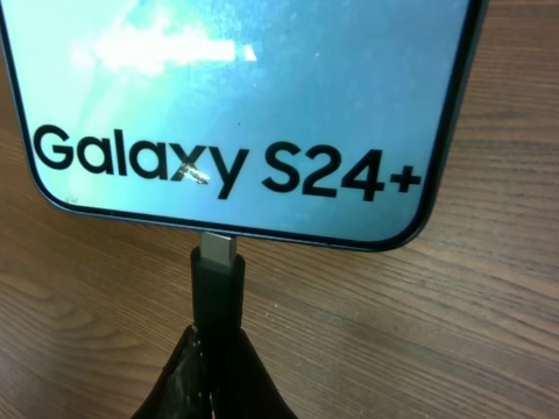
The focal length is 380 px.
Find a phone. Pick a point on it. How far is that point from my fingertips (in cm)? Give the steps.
Where the fingertips would meet: at (224, 346), depth ≈ 9.5 cm
Phone: at (230, 116), depth ≈ 6.4 cm
Forward = object depth − fingertip depth = 6.4 − 9.5 = -3.1 cm
Right of the fingertips ≈ 0.1 cm
Down from the fingertips ≈ -5.0 cm
Total distance = √(forward² + right² + down²) = √((-3.1)² + 0.1² + (-5.0)²) = 5.9 cm
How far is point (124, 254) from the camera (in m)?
0.395
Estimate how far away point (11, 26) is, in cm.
6.4
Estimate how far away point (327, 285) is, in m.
0.308
